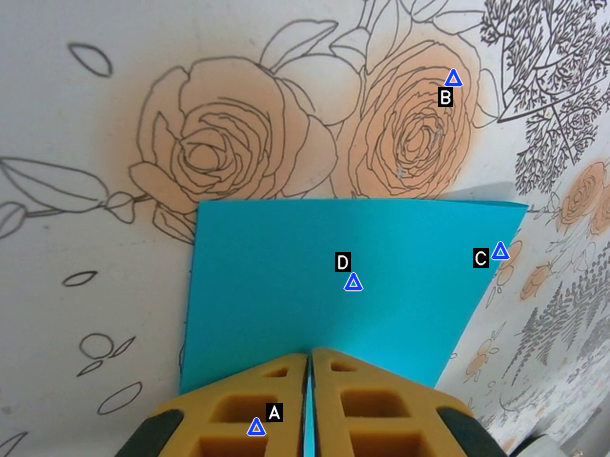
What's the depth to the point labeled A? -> Roughly 59 mm from the viewpoint.
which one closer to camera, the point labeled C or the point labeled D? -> Going with the point labeled D.
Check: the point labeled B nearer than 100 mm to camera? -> Yep.
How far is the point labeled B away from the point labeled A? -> Roughly 75 mm.
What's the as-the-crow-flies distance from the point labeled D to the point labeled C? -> Roughly 57 mm in a straight line.
